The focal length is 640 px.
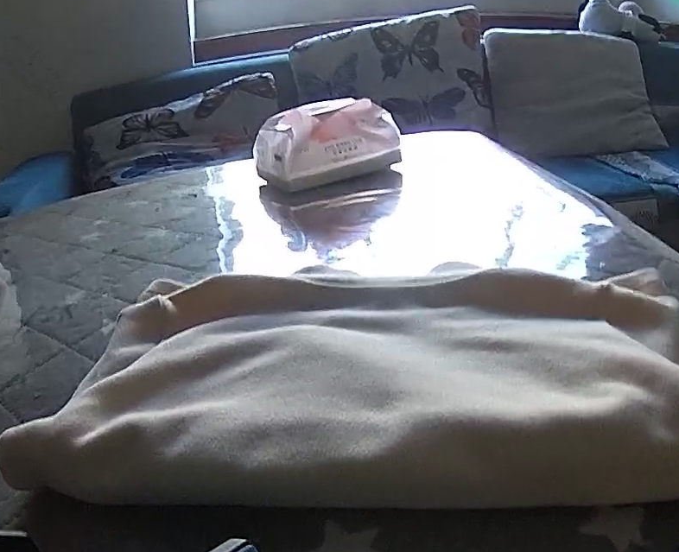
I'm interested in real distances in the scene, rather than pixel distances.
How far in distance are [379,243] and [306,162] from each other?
0.542 feet

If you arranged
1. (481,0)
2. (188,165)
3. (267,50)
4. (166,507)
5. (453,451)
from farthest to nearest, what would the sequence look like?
(481,0)
(267,50)
(188,165)
(166,507)
(453,451)

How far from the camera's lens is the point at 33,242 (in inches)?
22.49

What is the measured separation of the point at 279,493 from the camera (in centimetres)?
19.8

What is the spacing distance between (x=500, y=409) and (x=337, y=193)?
1.224ft

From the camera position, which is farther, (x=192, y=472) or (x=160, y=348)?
(x=160, y=348)

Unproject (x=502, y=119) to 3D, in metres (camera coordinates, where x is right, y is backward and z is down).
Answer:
(0.495, -1.961, -0.508)

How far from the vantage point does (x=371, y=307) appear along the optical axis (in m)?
0.300

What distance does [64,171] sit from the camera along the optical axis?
1.748 meters

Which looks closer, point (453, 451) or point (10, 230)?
point (453, 451)

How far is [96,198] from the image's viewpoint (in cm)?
67.8

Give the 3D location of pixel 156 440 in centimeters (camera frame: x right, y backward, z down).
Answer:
(-6.5, -21.2, 5.4)

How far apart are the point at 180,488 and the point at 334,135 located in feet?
1.388

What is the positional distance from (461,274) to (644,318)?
0.089m

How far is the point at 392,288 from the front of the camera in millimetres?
306

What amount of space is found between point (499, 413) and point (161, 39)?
208.8 centimetres

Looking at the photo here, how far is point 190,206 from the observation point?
580 mm

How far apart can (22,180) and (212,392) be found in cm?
158.6

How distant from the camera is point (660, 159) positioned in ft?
5.914

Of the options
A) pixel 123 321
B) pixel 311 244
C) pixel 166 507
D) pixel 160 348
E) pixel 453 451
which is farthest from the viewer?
pixel 311 244

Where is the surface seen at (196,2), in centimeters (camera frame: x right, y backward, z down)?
(-62.3, -244.8, -113.5)

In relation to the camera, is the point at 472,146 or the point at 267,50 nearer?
the point at 472,146

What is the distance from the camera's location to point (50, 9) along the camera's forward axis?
1872 millimetres
